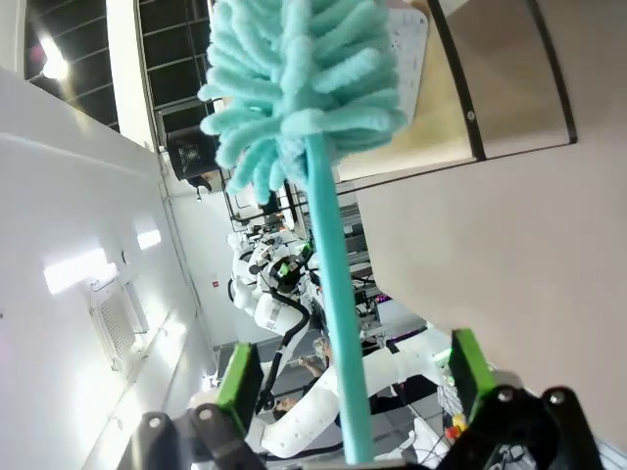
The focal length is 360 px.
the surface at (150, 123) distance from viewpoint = 5.15 m
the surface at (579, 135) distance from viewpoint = 0.29 m
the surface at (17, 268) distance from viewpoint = 1.61 m
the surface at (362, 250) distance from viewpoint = 2.66 m
